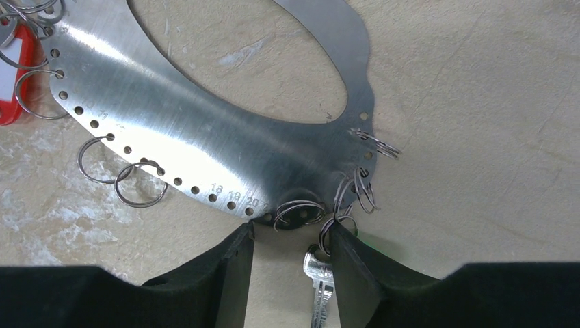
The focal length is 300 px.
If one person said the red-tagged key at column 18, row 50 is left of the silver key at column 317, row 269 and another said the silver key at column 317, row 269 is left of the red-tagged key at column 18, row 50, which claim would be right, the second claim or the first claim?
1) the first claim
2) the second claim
1)
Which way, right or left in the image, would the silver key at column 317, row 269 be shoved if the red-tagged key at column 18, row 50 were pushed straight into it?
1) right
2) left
1)
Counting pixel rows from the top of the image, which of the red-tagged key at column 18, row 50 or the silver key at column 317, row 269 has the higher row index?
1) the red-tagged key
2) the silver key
2)
